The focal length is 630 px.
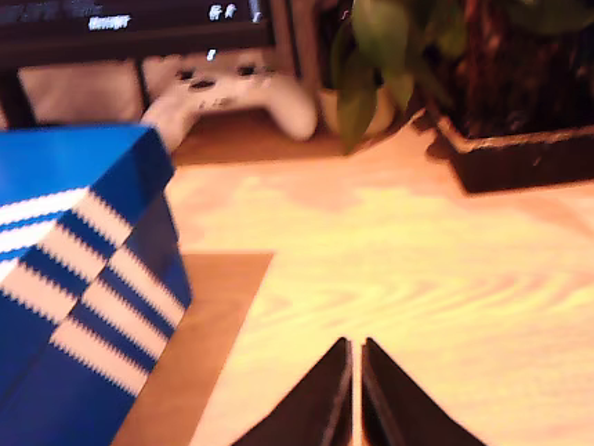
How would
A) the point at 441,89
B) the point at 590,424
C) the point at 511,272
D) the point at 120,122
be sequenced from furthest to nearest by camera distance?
1. the point at 120,122
2. the point at 441,89
3. the point at 511,272
4. the point at 590,424

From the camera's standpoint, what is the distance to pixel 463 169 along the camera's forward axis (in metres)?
0.43

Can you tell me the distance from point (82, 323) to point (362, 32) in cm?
25.6

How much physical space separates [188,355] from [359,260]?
12.1cm

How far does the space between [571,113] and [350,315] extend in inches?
10.52

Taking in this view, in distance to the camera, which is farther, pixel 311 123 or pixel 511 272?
pixel 311 123

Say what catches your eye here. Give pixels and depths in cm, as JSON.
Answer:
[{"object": "shoebox", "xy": [26, 290], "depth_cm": 23.6}, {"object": "white game controller", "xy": [227, 97], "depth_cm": 57.7}, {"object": "potted plant", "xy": [517, 42], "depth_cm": 45.6}]

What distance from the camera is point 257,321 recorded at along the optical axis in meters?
0.36

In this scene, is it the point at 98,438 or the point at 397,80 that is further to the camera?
the point at 397,80

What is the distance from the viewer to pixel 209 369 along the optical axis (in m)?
0.34

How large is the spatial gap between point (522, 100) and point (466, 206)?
0.12 meters

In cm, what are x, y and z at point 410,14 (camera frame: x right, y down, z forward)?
(7.4, -13.5, 40.3)

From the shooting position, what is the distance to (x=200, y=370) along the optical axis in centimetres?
33.9

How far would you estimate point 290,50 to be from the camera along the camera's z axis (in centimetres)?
55.4

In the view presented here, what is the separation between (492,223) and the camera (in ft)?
1.35

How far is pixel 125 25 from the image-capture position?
1.447 ft

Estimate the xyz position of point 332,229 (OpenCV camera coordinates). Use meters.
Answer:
(0.024, 0.005, 0.435)

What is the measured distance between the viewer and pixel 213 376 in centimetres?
33.3
